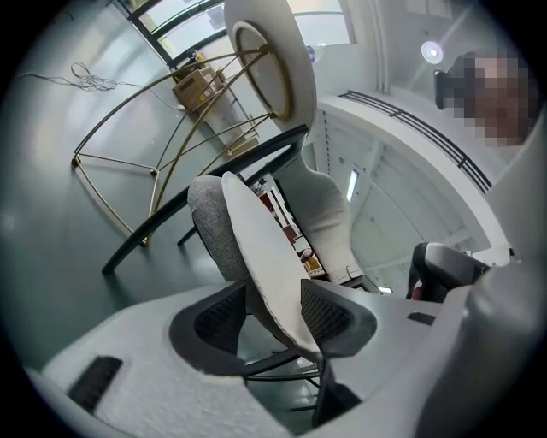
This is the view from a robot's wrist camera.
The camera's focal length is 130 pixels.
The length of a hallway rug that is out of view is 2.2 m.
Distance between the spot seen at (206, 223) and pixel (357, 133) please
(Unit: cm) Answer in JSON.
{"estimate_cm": 328}
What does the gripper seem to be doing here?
Gripping or handling a chair
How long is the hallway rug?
The hallway rug is 2.2 m long.
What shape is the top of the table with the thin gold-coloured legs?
Round
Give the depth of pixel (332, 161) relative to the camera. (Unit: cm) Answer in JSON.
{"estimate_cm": 387}
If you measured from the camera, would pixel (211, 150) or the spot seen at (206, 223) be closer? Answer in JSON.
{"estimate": "spot seen at (206, 223)"}
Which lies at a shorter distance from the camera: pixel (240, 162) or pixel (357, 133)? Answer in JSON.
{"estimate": "pixel (240, 162)"}
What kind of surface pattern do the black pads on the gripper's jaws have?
The black pads have rows of fine parallel ridges.
